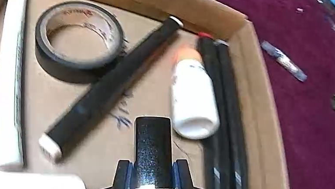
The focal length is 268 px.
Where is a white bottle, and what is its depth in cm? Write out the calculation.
Pixel: (193, 92)
Edge pixels: (170, 96), (213, 88)
Size in the image = √((213 - 170)² + (96 - 88)²) = 44 px
Actual size ≈ 2.8 cm
Distance = focal length · actual size / size in the image = 268 · 2.8 / 44 = 17.1 cm
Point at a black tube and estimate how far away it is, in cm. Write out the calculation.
Pixel: (111, 87)
Edge pixels: (102, 77), (121, 95)
Size in the image = √((121 - 102)² + (95 - 77)²) = 26 px
Actual size ≈ 1.6 cm
Distance = focal length · actual size / size in the image = 268 · 1.6 / 26 = 16.5 cm
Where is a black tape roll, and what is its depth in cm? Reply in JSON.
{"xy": [78, 44], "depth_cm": 17.2}
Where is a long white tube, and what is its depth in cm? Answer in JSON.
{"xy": [13, 72], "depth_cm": 13.5}
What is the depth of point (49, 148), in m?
0.121
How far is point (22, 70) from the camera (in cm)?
15.0
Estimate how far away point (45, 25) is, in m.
0.151
